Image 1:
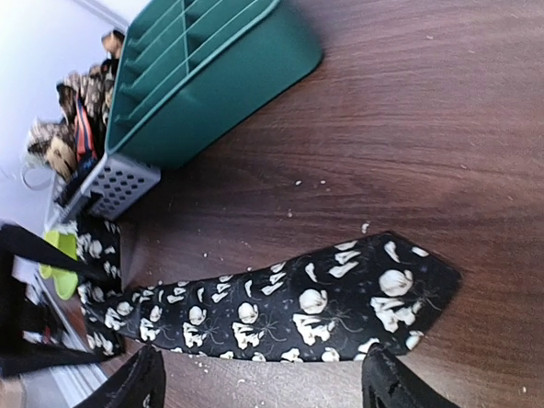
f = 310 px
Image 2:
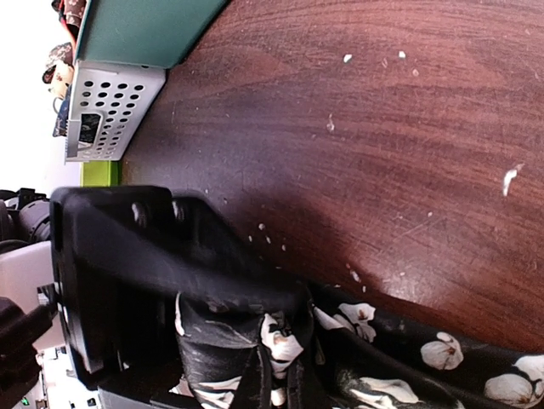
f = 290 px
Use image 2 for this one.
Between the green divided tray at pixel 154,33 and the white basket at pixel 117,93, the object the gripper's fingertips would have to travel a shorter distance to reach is the green divided tray.
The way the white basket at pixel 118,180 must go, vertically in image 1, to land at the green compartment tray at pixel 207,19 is up.
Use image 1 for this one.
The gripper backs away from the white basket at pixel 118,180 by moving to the right.
